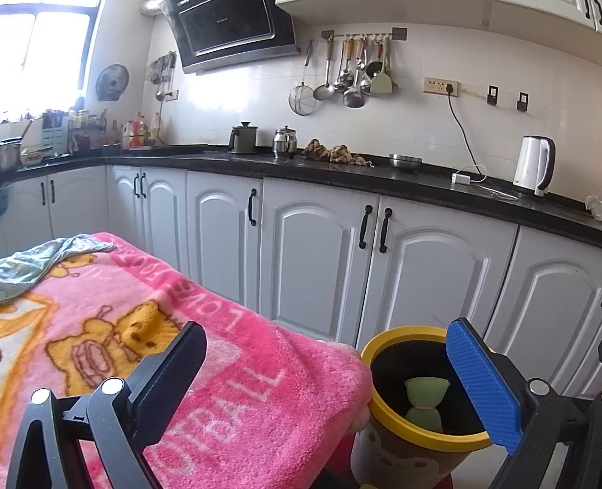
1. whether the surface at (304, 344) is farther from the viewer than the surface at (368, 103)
No
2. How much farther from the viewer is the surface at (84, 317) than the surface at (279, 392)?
~6.6 centimeters
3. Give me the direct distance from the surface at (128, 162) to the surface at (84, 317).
~127.1 centimeters
